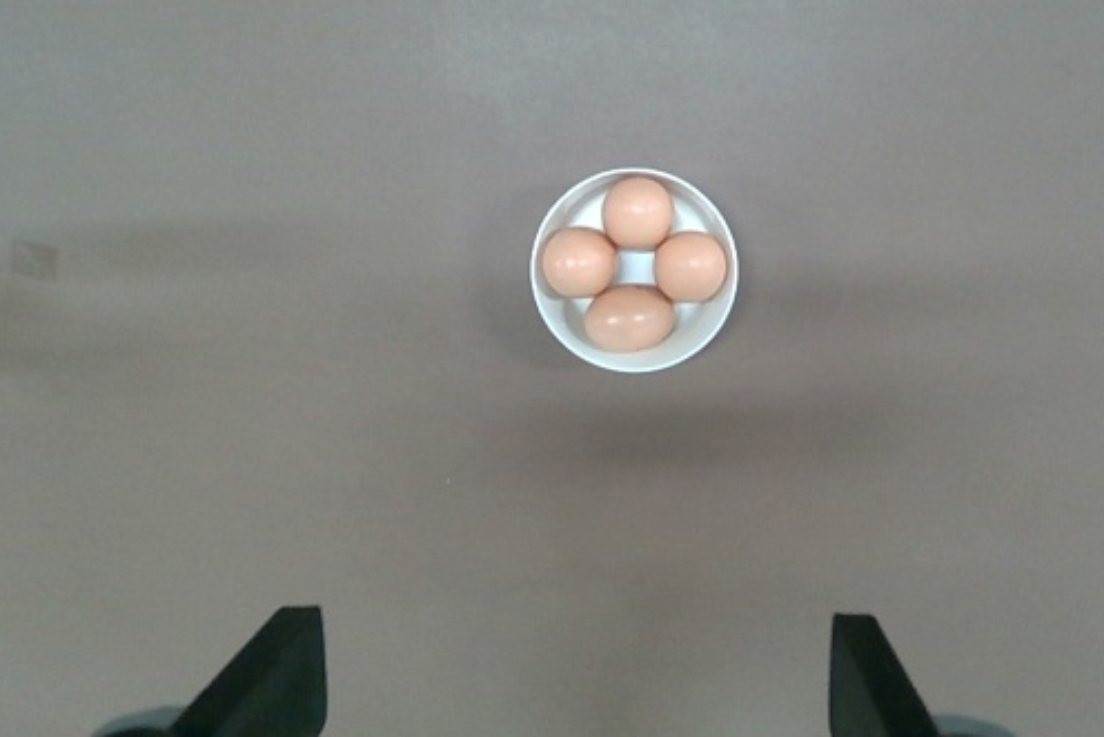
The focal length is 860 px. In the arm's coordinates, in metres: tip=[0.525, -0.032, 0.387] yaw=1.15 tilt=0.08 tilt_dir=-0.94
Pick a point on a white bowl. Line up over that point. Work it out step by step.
White bowl: pixel (579, 208)
Where the gripper would land: (642, 307)
Error right in the image ≈ -0.038 m
Error up in the image ≈ 0.058 m
Image right, in the arm's axes = (cos(yaw), sin(yaw)) = (cos(1.15), sin(1.15)) = (0.408, 0.913)
Image up, in the arm's axes = (-sin(yaw), cos(yaw)) = (-0.913, 0.408)
Move = error right · image right + error up · image up = -0.038 · (0.408, 0.913) + 0.058 · (-0.913, 0.408) = (-0.068, -0.011) m
Goal = tip + move = (0.525, -0.032) + (-0.068, -0.011) = (0.457, -0.043) m
Length of the move = √((-0.068)² + (-0.011)²) = 0.069 m
Lined up before moving (within 0.02 m)? 0.069 ≥ 0.02, so no
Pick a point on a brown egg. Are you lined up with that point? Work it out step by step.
Brown egg: pixel (628, 319)
Where the gripper would land: (642, 307)
Error right in the image ≈ -0.008 m
Error up in the image ≈ -0.006 m
Image right, in the arm's axes = (cos(yaw), sin(yaw)) = (cos(1.15), sin(1.15)) = (0.408, 0.913)
Image up, in the arm's axes = (-sin(yaw), cos(yaw)) = (-0.913, 0.408)
Move = error right · image right + error up · image up = -0.008 · (0.408, 0.913) + (-0.006) · (-0.913, 0.408) = (0.002, -0.010) m
Goal = tip + move = (0.525, -0.032) + (0.002, -0.010) = (0.527, -0.042) m
Length of the move = √(0.002² + (-0.010)²) = 0.010 m
Lined up (within 0.02 m)? 0.010 < 0.02, so yes
